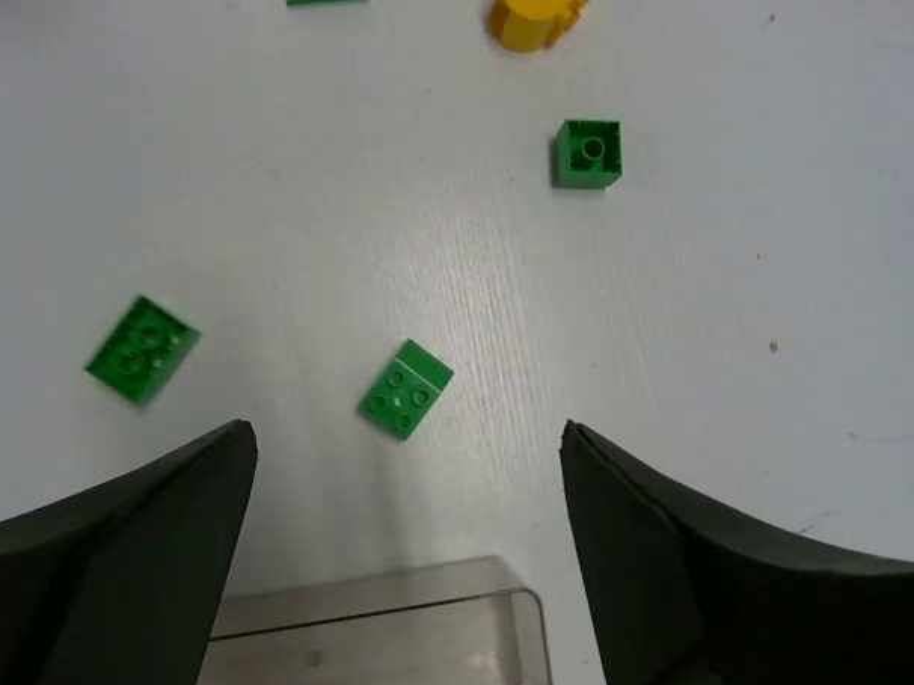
If this photo were rotated 180 degrees, which would then sit nearer the top edge, the rounded yellow lego near (527, 26) or the green lego near (141, 353)?
A) the rounded yellow lego
B) the green lego
-> B)
From the camera's view, which way would the rounded yellow lego near (527, 26) have to be slid to move it away from the gripper, left or right?
A) left
B) right
-> B)
For the green lego near (141, 353) to have a smaller x coordinate than the green brick near (587, 162), which way must the x-axis increase across the image: left or right?
A) right
B) left
-> A)
To shift the view from the green lego near (141, 353) toward the green brick near (587, 162), should the camera pan right or left?
A) left
B) right
-> B)
If the gripper and the rounded yellow lego near (527, 26) were listed in the camera's left-to-right order, would the rounded yellow lego near (527, 26) come first?
A) yes
B) no
-> B)
If you cropped rows off the bottom of the photo one at a time, which of the green lego near (141, 353) or the rounded yellow lego near (527, 26) would disappear first?
A) the rounded yellow lego
B) the green lego
-> B)
